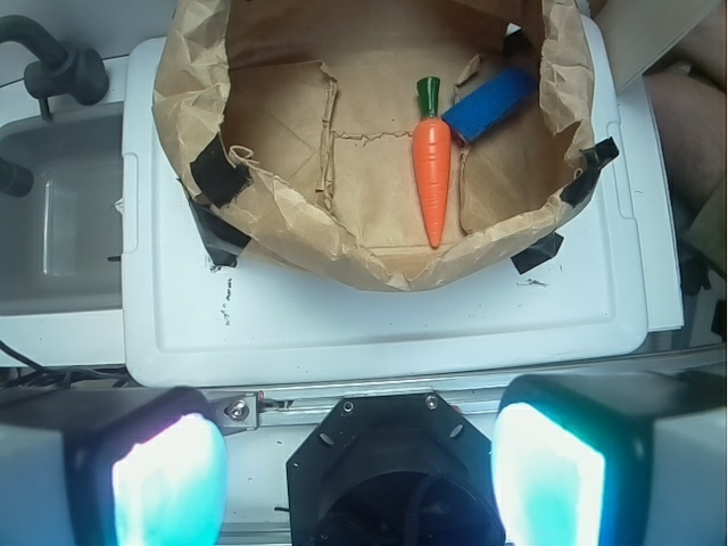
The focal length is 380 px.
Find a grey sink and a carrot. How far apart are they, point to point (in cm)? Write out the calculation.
Grey sink: pixel (58, 229), depth ~ 36.8 cm
Carrot: pixel (432, 176), depth ~ 28.1 cm
Offset in the image plane ~ 36.2 cm
Depth offset = 36.8 - 28.1 = 8.7 cm
Total distance = sqrt(offset in the image plane**2 + depth offset**2) = sqrt(36.2**2 + 8.7**2) = 37.2 cm
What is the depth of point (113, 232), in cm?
36.8
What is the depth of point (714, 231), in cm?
42.4
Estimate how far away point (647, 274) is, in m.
0.29
